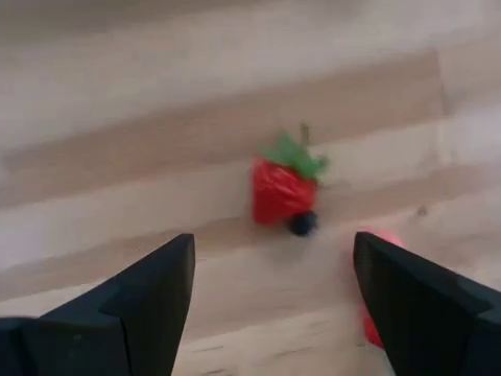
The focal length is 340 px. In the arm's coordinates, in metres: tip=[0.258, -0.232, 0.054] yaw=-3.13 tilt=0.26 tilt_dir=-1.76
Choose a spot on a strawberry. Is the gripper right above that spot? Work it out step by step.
Strawberry: at (282, 188)
Going straight down, the gripper lands at: (262, 217)
Offset right in the image ≈ 0.006 m
Offset up in the image ≈ 0.015 m
Image right, in the arm's axes = (cos(yaw), sin(yaw)) = (cos(-3.13), sin(-3.13)) = (-1.000, -0.012)
Image up, in the arm's axes = (-sin(yaw), cos(yaw)) = (0.012, -1.000)
Move = offset right * image right + offset up * image up = 0.006 * (-1.000, -0.012) + 0.015 * (0.012, -1.000) = (-0.006, -0.015) m
Goal = tip + move = (0.258, -0.232) + (-0.006, -0.015) = (0.252, -0.247) m
Length of the move = sqrt((-0.006)^2 + (-0.015)^2) = 0.016 m
Lined up (within 0.02 m)? 0.016 < 0.02, so yes
